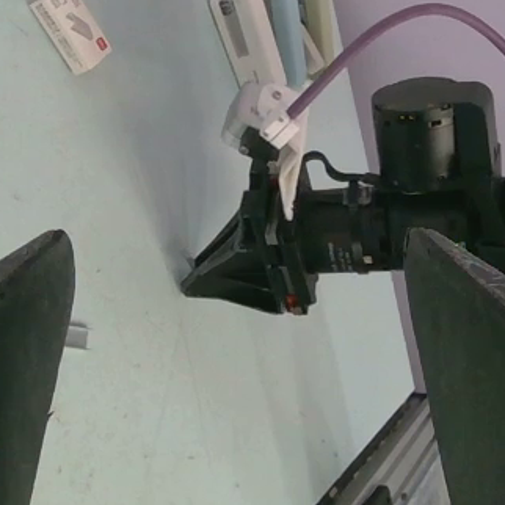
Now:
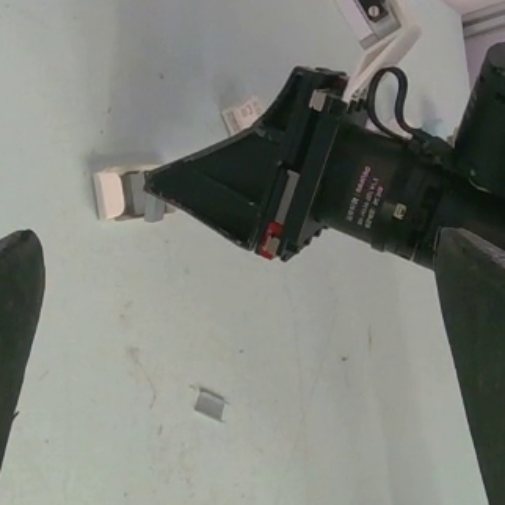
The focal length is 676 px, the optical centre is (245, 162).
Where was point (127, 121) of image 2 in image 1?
out of view
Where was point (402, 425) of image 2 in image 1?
hidden
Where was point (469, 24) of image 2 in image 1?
out of view
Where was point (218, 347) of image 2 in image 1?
hidden
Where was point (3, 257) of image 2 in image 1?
on the gripper
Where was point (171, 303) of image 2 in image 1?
[4, 237]
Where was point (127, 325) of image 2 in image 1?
out of view
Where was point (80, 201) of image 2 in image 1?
out of view
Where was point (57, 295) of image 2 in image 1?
out of view
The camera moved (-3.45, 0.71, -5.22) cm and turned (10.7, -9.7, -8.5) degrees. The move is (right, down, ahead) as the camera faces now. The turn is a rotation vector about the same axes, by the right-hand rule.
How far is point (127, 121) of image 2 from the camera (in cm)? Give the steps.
Same point in image 1: out of view, so can't triangulate
Depth by eye ≈ 44.4 cm
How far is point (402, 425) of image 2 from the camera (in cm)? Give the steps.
Same point in image 1: hidden, so can't triangulate
Depth by eye ≈ 64.1 cm
